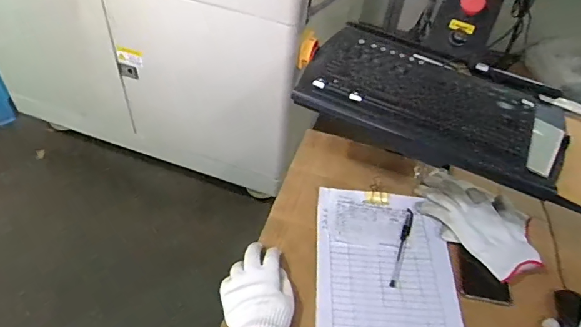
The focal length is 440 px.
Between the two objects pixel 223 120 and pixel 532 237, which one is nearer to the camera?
pixel 532 237

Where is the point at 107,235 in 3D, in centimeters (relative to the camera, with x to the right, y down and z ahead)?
(-61.7, 24.4, 149.8)

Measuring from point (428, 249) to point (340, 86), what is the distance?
0.971ft

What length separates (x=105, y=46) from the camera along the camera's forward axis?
3.808 feet

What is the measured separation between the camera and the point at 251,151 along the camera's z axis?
130.6 cm

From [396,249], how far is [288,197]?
0.645ft

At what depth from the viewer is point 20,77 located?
55.06 inches

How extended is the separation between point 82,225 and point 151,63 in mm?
657

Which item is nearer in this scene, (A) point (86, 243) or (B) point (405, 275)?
(B) point (405, 275)

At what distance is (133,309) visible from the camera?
148.8 centimetres

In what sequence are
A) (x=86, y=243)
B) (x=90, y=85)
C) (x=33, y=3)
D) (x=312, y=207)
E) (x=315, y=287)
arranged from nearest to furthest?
(x=315, y=287) → (x=312, y=207) → (x=33, y=3) → (x=90, y=85) → (x=86, y=243)

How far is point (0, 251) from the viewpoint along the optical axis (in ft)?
4.589

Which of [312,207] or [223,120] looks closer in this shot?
[312,207]

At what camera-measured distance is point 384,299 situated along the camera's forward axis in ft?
2.167

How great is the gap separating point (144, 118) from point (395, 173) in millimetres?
817

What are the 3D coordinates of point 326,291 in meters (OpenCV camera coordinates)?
(0.053, 0.190, 0.657)

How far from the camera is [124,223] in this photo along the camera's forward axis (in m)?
1.509

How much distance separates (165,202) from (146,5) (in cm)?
69.5

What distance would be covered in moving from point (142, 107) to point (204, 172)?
283 millimetres

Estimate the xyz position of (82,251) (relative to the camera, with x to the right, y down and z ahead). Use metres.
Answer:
(-0.693, 0.292, 1.477)

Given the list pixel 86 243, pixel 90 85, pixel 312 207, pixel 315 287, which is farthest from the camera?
pixel 86 243

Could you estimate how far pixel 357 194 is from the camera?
765mm

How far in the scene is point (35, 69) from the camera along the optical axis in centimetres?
134.0
